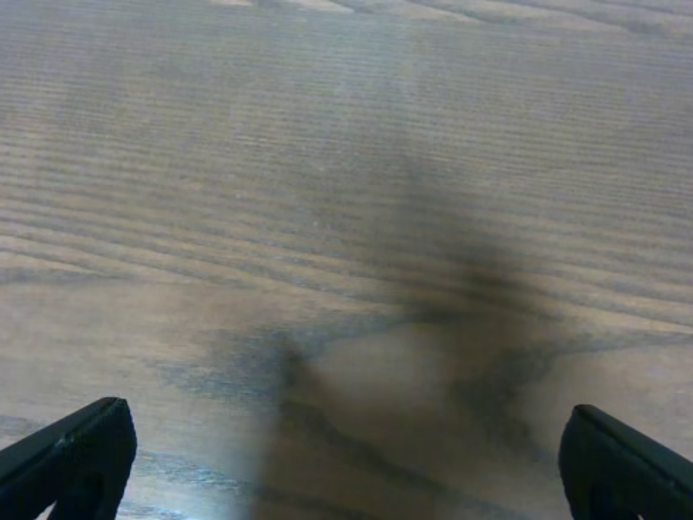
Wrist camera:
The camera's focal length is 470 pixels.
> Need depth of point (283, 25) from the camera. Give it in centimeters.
~27.3 centimeters.
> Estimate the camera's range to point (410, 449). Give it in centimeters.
~17.6 centimeters.
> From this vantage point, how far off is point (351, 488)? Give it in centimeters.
~17.1 centimeters.
